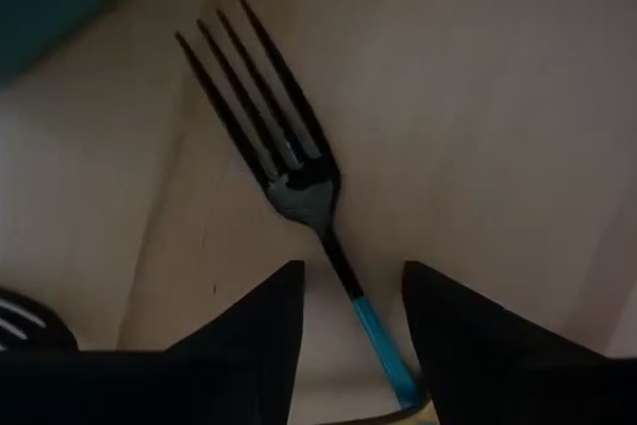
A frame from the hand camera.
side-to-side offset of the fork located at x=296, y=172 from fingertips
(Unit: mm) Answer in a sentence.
The side-to-side move that centers the gripper on the fork located at x=296, y=172 is 17 millimetres left.

